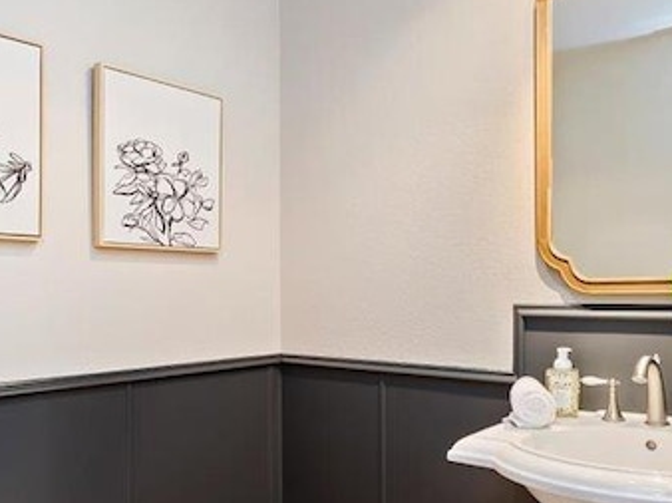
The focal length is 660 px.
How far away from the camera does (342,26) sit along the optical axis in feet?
7.78

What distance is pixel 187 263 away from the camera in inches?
89.3

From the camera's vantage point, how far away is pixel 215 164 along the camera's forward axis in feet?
7.69

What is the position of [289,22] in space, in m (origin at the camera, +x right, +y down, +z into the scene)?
(-0.16, -0.86, 2.57)

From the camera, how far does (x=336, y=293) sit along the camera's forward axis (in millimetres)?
2335

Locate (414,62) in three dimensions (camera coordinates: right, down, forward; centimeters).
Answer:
(26, -60, 213)

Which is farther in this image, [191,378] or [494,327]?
[191,378]

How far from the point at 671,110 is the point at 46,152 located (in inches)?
65.9

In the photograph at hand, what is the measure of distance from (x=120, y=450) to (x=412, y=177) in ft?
4.05

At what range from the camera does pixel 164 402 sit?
85.0 inches

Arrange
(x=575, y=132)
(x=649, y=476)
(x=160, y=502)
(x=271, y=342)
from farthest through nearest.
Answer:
(x=271, y=342) → (x=160, y=502) → (x=575, y=132) → (x=649, y=476)

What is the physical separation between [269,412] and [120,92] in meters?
1.21

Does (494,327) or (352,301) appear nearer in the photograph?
(494,327)

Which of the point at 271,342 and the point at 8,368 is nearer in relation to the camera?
the point at 8,368

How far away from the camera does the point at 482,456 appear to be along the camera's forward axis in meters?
1.36

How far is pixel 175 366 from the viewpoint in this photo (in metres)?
2.20

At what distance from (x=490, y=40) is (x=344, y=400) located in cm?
126

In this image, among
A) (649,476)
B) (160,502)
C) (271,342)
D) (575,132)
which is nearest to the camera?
(649,476)

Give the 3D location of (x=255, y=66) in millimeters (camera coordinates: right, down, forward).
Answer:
(-285, -678, 2523)

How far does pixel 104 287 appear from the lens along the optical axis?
2061 millimetres

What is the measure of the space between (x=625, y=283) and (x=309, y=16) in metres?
1.54

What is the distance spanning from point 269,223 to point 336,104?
1.68 ft

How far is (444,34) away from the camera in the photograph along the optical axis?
6.73ft
